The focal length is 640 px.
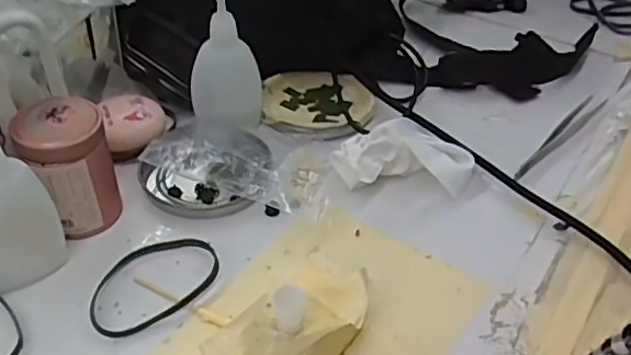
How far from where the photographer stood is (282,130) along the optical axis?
0.425 metres

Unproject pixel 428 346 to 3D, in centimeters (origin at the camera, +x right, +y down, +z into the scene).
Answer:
(5.4, 8.2, 30.7)

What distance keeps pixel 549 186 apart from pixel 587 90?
0.420 ft

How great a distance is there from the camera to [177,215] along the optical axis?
0.369 meters

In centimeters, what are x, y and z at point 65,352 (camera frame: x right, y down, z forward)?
(-11.6, 8.1, 29.6)

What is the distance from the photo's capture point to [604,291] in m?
0.329

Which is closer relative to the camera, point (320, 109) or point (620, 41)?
point (320, 109)

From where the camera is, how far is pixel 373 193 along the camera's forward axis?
0.390m

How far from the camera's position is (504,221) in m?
0.377

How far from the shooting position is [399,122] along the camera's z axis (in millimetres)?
415

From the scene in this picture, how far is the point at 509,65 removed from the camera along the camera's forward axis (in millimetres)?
470

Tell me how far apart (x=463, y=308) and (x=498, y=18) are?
1.148ft

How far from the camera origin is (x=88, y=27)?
0.402m

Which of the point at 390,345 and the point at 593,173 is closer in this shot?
the point at 390,345

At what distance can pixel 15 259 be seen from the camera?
0.313 meters

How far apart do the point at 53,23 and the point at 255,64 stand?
0.432 feet

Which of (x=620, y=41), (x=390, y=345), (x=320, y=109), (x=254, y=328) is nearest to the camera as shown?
(x=254, y=328)

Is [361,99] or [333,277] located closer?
[333,277]

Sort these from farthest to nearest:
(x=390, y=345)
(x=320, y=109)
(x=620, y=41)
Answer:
1. (x=620, y=41)
2. (x=320, y=109)
3. (x=390, y=345)

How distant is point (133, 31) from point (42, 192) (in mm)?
212

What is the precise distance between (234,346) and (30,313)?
11.8 centimetres

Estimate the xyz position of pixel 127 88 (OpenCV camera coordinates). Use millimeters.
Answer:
(-136, -65, 463)

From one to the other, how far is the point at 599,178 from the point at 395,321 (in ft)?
0.581
